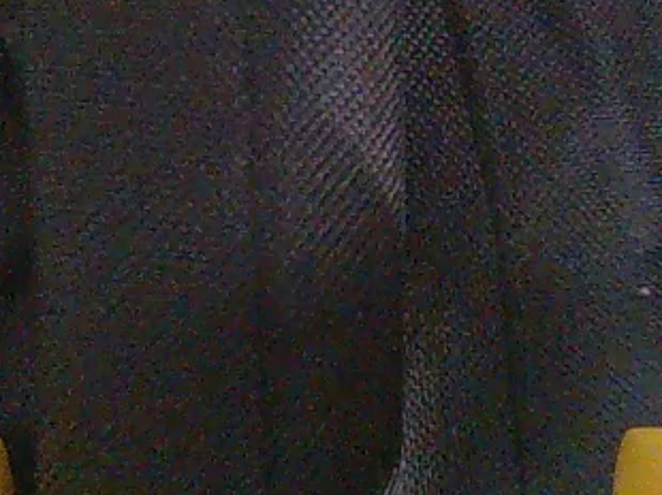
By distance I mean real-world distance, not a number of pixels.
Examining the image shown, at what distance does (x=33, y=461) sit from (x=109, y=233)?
0.096 ft

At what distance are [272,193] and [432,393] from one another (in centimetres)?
3.2

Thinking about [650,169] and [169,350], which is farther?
[650,169]

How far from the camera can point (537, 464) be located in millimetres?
105

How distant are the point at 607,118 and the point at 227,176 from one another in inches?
2.05

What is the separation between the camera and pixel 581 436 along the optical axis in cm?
10.5

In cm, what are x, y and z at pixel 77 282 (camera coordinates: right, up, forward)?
(-2.7, -0.4, 8.9)

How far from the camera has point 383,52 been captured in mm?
97

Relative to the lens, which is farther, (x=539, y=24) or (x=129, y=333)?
(x=539, y=24)

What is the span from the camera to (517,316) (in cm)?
10.6

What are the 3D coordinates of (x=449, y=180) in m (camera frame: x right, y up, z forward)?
(0.015, 0.009, 0.106)

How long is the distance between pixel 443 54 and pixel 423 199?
19 mm

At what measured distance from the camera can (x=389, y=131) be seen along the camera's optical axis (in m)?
0.096

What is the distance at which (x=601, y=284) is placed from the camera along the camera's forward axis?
0.350ft

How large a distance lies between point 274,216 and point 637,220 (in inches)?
1.96

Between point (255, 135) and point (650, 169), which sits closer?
point (255, 135)

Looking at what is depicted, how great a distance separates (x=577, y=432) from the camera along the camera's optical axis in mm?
105

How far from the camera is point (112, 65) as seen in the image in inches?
3.58

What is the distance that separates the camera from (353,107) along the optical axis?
0.305 ft

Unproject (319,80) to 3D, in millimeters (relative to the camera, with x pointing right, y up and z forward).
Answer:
(-1, 19, 91)

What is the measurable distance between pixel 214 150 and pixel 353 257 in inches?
0.75
